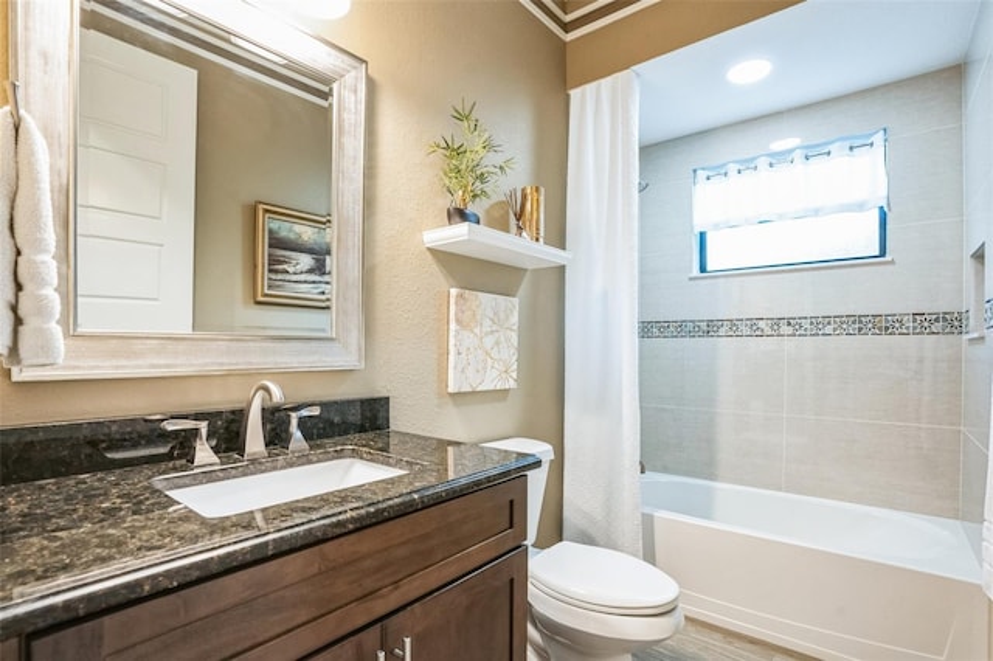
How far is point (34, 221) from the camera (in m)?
0.778
